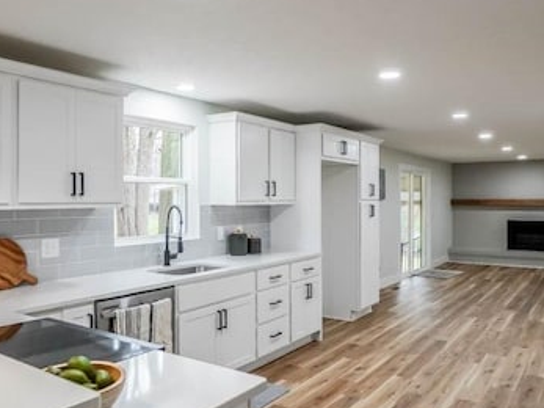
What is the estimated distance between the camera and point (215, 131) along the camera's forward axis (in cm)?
465

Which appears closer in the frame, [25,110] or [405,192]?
[25,110]

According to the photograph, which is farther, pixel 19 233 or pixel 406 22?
pixel 19 233

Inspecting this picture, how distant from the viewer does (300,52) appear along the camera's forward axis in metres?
3.09

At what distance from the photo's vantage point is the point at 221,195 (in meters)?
4.62

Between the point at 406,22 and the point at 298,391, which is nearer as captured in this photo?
the point at 406,22

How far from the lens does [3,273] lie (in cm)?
308

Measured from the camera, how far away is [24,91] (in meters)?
2.93

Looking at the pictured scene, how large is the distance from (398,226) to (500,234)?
3807 millimetres

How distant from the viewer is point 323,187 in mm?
6169

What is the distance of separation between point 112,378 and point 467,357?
4.19 meters

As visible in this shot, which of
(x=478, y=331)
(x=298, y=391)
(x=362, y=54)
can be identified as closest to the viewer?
(x=362, y=54)

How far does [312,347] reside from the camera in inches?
198

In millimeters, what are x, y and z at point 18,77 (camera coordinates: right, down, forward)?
(-1459, -728, 2903)

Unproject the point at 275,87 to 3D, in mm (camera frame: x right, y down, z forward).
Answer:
(26, -935, 4035)

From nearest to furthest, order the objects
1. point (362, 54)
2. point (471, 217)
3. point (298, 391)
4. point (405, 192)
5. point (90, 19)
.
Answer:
point (90, 19) → point (362, 54) → point (298, 391) → point (405, 192) → point (471, 217)

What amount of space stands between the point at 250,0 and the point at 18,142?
5.24 ft

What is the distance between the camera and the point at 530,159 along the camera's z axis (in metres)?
10.8

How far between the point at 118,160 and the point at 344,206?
10.4 ft

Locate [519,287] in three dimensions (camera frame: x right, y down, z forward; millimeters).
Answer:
(4038, 1357, 8364)

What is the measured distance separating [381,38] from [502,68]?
1.15 metres

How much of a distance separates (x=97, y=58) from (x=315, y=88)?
169cm

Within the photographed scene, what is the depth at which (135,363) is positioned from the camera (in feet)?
5.51
